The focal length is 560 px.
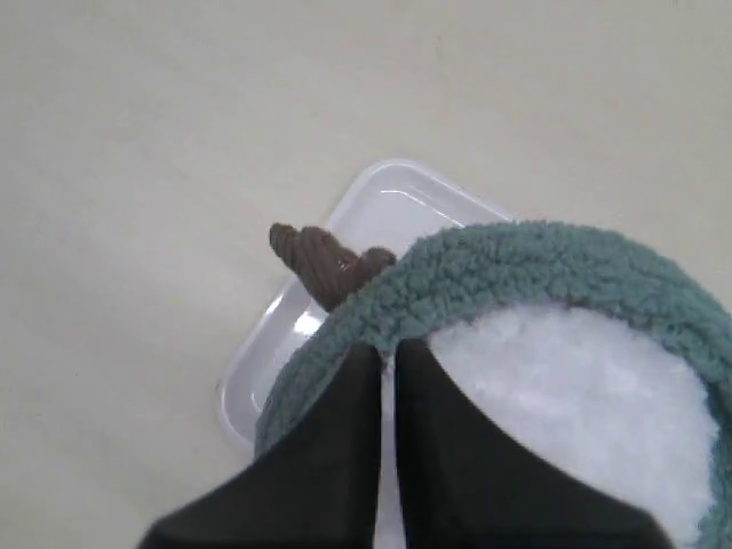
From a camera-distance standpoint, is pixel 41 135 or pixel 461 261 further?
pixel 41 135

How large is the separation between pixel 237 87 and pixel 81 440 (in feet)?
0.814

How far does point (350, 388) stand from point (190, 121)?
0.341 m

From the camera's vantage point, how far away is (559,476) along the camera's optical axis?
66 millimetres

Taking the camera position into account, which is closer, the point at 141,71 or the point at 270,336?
the point at 270,336

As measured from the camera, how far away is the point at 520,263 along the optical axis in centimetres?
15.6

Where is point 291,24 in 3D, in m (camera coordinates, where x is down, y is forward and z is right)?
(-0.166, 0.414, -0.054)

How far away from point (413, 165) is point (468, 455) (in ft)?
1.005

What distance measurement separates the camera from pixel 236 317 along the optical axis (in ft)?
1.149

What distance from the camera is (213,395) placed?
338mm

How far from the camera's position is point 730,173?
0.368m

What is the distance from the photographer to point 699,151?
0.373 metres

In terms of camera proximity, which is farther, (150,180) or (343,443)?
(150,180)

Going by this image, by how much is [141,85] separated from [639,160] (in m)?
0.345

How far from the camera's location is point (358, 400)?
0.296 feet

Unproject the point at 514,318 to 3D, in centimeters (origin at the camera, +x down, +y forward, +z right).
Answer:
(1.8, 15.5, 4.1)

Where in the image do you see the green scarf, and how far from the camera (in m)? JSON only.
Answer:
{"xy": [515, 263], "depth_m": 0.156}

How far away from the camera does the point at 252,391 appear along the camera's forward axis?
1.094 feet
